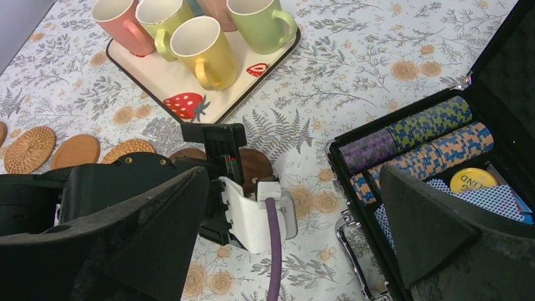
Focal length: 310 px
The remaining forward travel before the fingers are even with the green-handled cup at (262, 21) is 351 millimeters.
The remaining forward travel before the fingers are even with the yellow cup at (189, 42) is 335 millimeters.
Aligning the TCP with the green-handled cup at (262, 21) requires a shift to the left.
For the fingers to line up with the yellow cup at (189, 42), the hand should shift 165 millimeters left.
